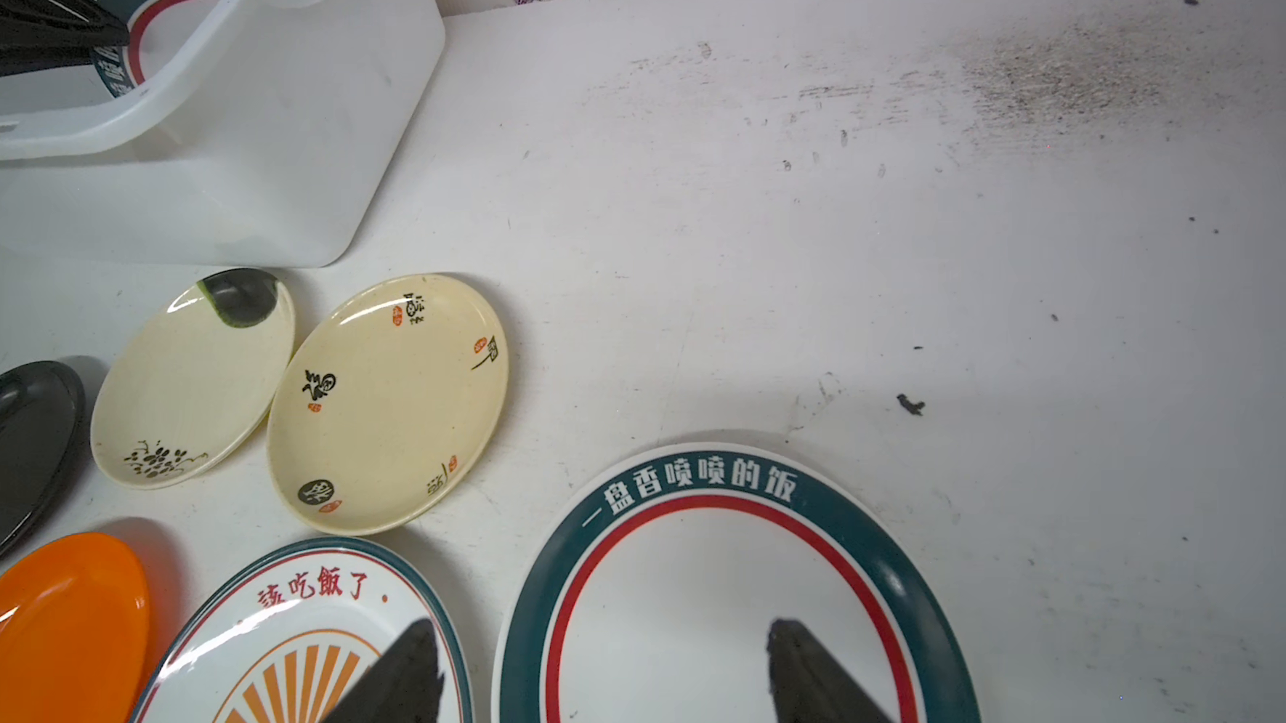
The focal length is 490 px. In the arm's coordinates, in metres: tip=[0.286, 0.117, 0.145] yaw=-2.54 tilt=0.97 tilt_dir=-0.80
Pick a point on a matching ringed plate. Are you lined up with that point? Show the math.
Matching ringed plate: at (722, 575)
Where the gripper would land if it went straight down: (664, 640)
Offset right in the image ≈ 0.026 m
Offset up in the image ≈ 0.024 m
Image right, in the arm's axes = (cos(yaw), sin(yaw)) = (cos(-2.54), sin(-2.54)) = (-0.824, -0.566)
Image up, in the arm's axes = (-sin(yaw), cos(yaw)) = (0.566, -0.824)
Move = offset right × image right + offset up × image up = 0.026 × (-0.824, -0.566) + 0.024 × (0.566, -0.824) = (-0.008, -0.034) m
Goal = tip + move = (0.286, 0.117) + (-0.008, -0.034) = (0.278, 0.083) m
Length of the move = √((-0.008)² + (-0.034)²) = 0.035 m
Lined up (within 0.02 m)? 0.035 ≥ 0.02, so no
